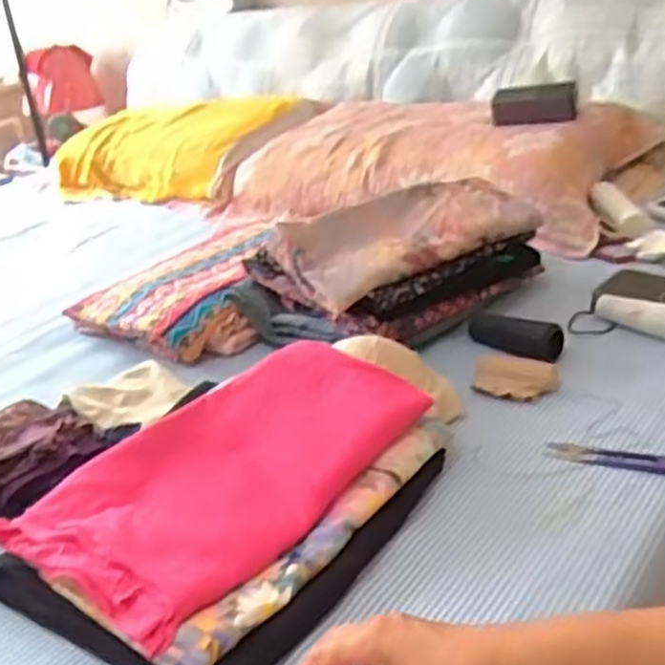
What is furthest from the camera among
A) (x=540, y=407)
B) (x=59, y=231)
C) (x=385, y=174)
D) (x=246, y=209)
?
(x=59, y=231)

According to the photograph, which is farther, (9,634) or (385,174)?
(385,174)

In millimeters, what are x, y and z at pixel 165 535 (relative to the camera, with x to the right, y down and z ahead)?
(-124, 151, 559)

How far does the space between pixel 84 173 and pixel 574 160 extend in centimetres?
107.1

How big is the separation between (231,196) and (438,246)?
0.649m

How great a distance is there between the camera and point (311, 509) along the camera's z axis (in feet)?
1.945

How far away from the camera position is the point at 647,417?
2.285 ft

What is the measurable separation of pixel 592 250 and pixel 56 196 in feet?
3.864

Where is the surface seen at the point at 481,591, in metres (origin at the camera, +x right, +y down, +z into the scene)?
(0.115, 0.200, 0.583)

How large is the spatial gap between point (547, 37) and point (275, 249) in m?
0.781

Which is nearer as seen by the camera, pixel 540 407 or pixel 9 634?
pixel 9 634

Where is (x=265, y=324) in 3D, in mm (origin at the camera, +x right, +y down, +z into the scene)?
(-81, -10, 903)

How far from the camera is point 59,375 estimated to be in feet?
3.008

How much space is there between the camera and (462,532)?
613 mm

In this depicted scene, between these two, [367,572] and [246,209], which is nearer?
[367,572]

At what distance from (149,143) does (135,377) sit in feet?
3.107

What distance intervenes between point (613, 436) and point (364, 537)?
0.254 m

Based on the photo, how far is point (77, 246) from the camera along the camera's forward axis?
1.502 meters

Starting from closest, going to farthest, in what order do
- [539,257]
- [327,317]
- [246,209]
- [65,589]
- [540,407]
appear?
[65,589], [540,407], [327,317], [539,257], [246,209]

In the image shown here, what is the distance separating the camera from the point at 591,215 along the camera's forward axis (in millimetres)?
1037

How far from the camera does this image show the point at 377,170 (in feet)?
4.013

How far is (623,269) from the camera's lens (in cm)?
97.3

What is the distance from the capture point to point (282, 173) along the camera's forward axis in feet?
4.376
